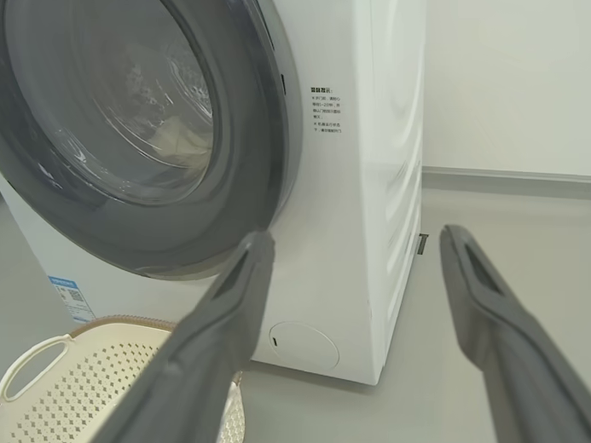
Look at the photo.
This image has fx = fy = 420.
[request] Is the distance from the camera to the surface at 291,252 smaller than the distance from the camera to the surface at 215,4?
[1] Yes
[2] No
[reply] 2
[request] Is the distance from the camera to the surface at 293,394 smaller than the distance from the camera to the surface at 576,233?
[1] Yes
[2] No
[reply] 1
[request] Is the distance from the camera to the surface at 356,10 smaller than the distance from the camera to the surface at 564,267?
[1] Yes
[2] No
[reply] 1
